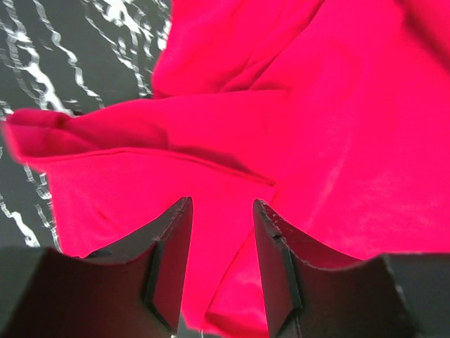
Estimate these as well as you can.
Operator: Tell me the along-axis distance from the gripper's tips to the red cloth at column 305, row 105.
Robot: About 2.6 inches
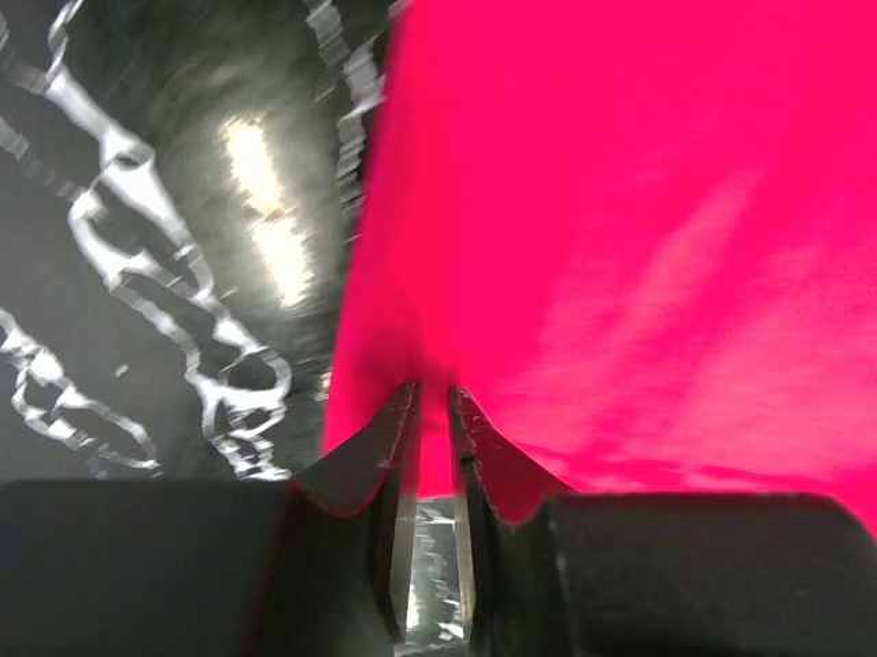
Operator: Tell me the along-axis distance from the gripper's tips to the red cloth at column 620, row 238.
Robot: About 1.0 inches
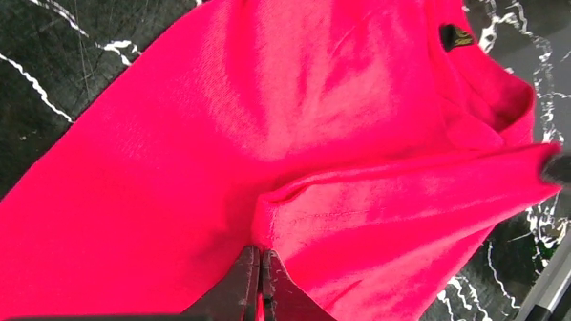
Operator: Tell me the along-axis distance from the gripper's tips to the black label at column 454, row 36.
Robot: About 4.9 inches
